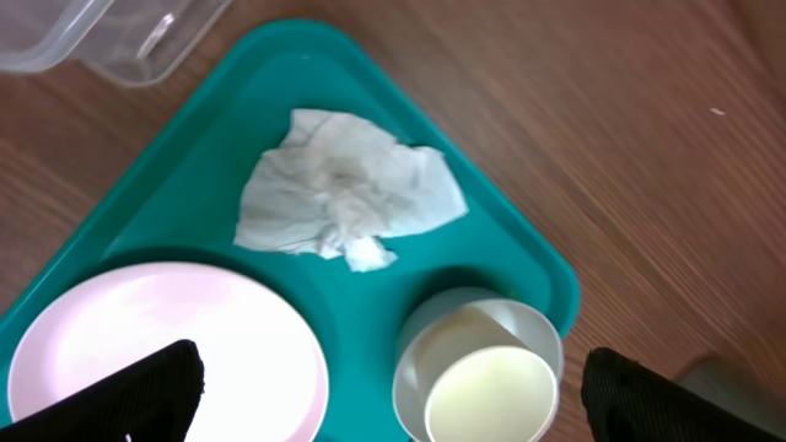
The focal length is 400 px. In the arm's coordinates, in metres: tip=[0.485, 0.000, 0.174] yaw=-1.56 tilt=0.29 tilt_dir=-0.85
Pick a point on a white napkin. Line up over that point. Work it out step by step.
White napkin: at (345, 189)
Where the gripper would land: (334, 207)
Error right in the picture ≈ 0.007 m
Error up in the picture ≈ 0.011 m
Picture right, in the arm's axes = (cos(yaw), sin(yaw)) = (cos(-1.56), sin(-1.56)) = (0.011, -1.000)
Picture up, in the arm's axes = (-sin(yaw), cos(yaw)) = (1.000, 0.011)
Move = error right · picture right + error up · picture up = 0.007 · (0.011, -1.000) + 0.011 · (1.000, 0.011) = (0.011, -0.007) m
Goal = tip + move = (0.485, 0.000) + (0.011, -0.007) = (0.496, -0.007) m
Distance to move = √(0.011² + (-0.007)²) = 0.013 m
Lined up before the move (within 0.02 m)? 0.013 < 0.02, so yes
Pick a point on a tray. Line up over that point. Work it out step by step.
Tray: at (292, 66)
Where the gripper would land: (334, 207)
Error right in the picture ≈ -0.021 m
Error up in the picture ≈ 0.084 m
Picture right, in the arm's axes = (cos(yaw), sin(yaw)) = (cos(-1.56), sin(-1.56)) = (0.011, -1.000)
Picture up, in the arm's axes = (-sin(yaw), cos(yaw)) = (1.000, 0.011)
Move = error right · picture right + error up · picture up = -0.021 · (0.011, -1.000) + 0.084 · (1.000, 0.011) = (0.084, 0.022) m
Goal = tip + move = (0.485, 0.000) + (0.084, 0.022) = (0.569, 0.022) m
Distance to move = √(0.084² + 0.022²) = 0.087 m
Lined up before the move (within 0.02 m)? 0.087 ≥ 0.02, so no
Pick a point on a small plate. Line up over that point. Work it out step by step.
Small plate: at (145, 306)
Where the gripper would land: (334, 207)
Error right in the picture ≈ -0.119 m
Error up in the picture ≈ -0.060 m
Picture right, in the arm's axes = (cos(yaw), sin(yaw)) = (cos(-1.56), sin(-1.56)) = (0.011, -1.000)
Picture up, in the arm's axes = (-sin(yaw), cos(yaw)) = (1.000, 0.011)
Move = error right · picture right + error up · picture up = -0.119 · (0.011, -1.000) + (-0.060) · (1.000, 0.011) = (-0.061, 0.118) m
Goal = tip + move = (0.485, 0.000) + (-0.061, 0.118) = (0.424, 0.118) m
Distance to move = √((-0.061)² + 0.118²) = 0.133 m
Lined up before the move (within 0.02 m)? 0.133 ≥ 0.02, so no
